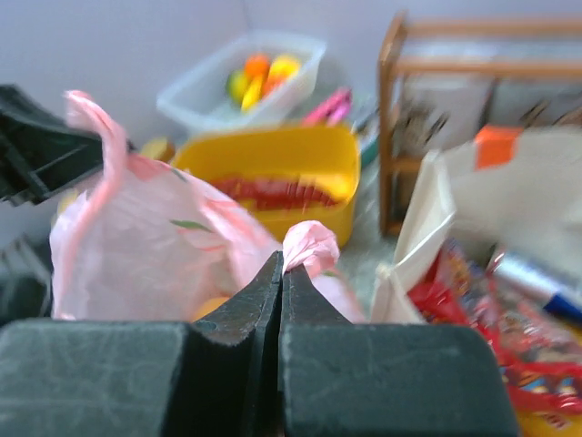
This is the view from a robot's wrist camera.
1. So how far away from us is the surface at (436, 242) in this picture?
278mm, roughly.
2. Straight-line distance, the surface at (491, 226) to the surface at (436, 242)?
Close to 172mm.
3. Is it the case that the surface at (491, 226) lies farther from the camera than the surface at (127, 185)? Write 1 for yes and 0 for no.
1
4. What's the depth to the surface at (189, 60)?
Approximately 856mm.
